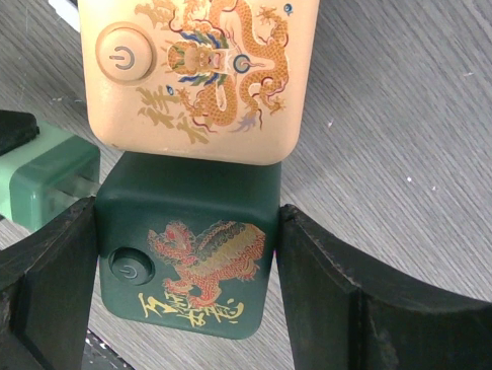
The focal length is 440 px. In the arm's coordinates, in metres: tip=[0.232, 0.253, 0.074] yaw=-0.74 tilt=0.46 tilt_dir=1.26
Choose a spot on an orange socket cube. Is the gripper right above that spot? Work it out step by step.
Orange socket cube: pixel (199, 41)
Spot straight below the gripper: (189, 211)
Error right in the picture ≈ 0.008 m
Error up in the picture ≈ 0.063 m
Picture right, in the arm's axes = (cos(yaw), sin(yaw)) = (cos(-0.74), sin(-0.74)) = (0.738, -0.674)
Picture up, in the arm's axes = (-sin(yaw), cos(yaw)) = (0.674, 0.738)
Move = error right · picture right + error up · picture up = 0.008 · (0.738, -0.674) + 0.063 · (0.674, 0.738) = (0.048, 0.041) m
Target = tip + move = (0.232, 0.253) + (0.048, 0.041) = (0.280, 0.294) m
Distance to move = √(0.048² + 0.041²) = 0.063 m
Lined up (within 0.02 m)? 0.063 ≥ 0.02, so no
